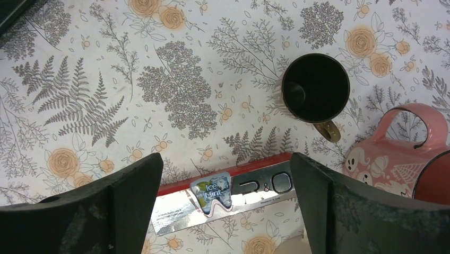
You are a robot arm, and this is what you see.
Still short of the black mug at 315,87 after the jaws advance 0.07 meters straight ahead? yep
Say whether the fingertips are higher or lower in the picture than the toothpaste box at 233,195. higher
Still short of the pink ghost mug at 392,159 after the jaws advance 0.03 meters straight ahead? yep
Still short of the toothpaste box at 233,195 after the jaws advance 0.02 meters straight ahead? yep
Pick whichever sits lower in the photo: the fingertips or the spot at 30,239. the spot at 30,239
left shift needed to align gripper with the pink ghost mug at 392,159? nope
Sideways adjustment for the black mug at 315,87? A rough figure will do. 11 centimeters right
